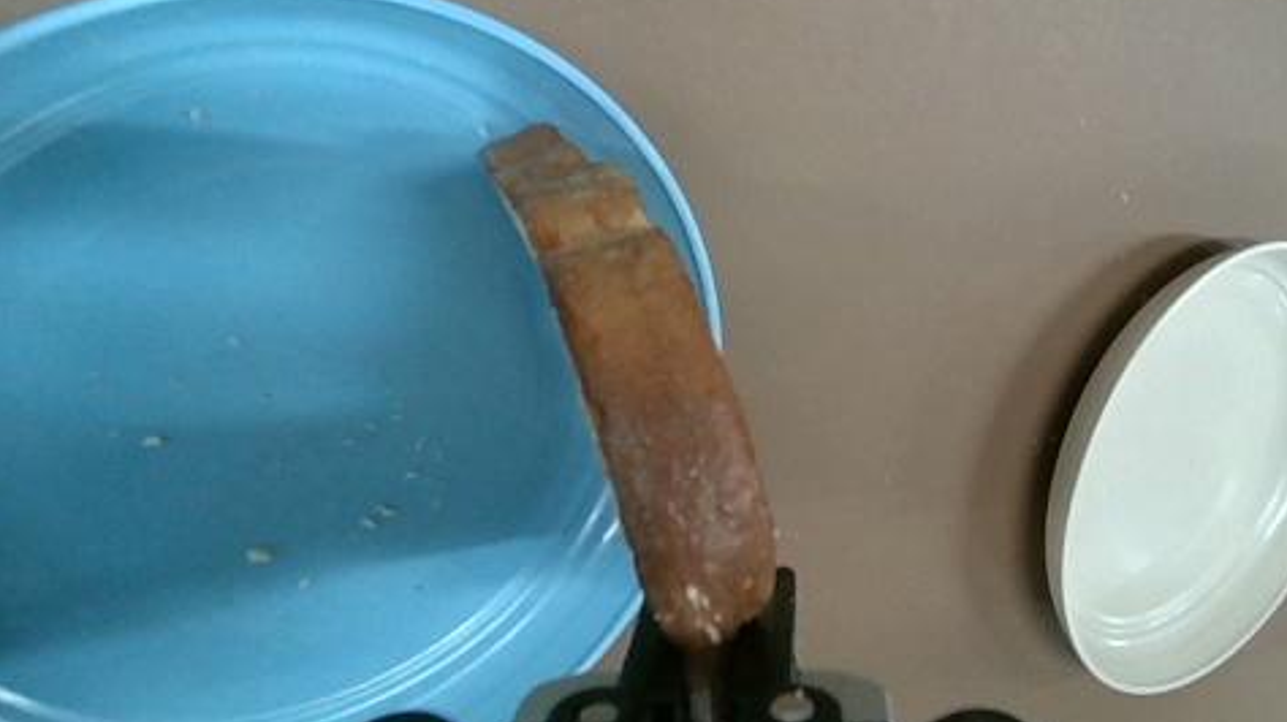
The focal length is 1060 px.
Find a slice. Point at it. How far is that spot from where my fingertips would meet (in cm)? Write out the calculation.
Where the fingertips would meet: at (719, 629), depth ~ 16.4 cm
Slice: at (658, 394), depth ~ 14.0 cm
Forward = object depth - fingertip depth = 14.0 - 16.4 = -2.4 cm
Right of the fingertips ~ -0.7 cm
Down from the fingertips ~ -4.1 cm
Straight-line distance = sqrt(forward**2 + right**2 + down**2) = sqrt((-2.4)**2 + (-0.7)**2 + (-4.1)**2) = 4.8 cm
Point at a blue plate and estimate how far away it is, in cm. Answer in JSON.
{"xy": [262, 489], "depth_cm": 22.8}
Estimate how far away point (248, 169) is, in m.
0.213
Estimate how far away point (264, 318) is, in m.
0.222
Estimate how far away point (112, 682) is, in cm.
21.6
